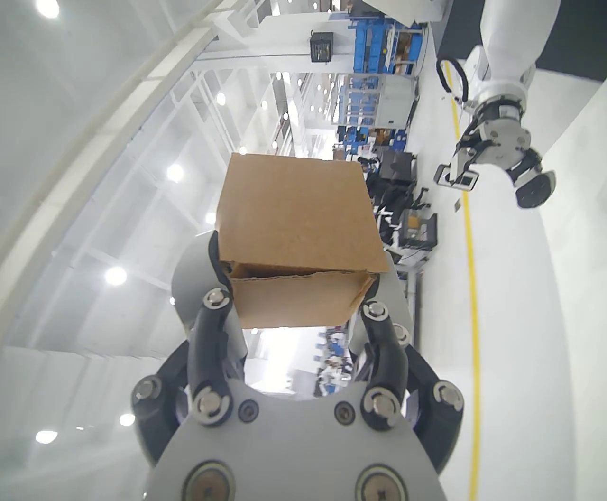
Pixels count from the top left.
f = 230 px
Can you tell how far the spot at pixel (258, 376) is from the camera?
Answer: 26.4 ft
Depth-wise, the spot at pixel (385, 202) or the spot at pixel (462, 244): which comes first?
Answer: the spot at pixel (462, 244)
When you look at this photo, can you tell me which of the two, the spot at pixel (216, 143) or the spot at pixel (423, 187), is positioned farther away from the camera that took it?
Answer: the spot at pixel (216, 143)
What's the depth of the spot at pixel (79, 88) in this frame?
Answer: 14.3 ft
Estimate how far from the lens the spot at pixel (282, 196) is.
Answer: 0.4 ft
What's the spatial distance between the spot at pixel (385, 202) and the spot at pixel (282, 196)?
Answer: 13.1 ft
